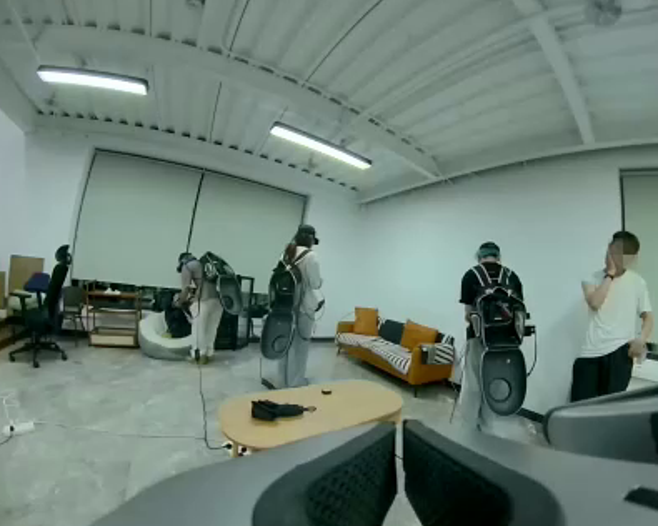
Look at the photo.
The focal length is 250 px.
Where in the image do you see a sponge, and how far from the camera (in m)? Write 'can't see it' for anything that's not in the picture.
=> can't see it
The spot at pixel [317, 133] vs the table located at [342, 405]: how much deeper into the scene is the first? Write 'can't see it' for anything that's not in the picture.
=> 1.96 m.
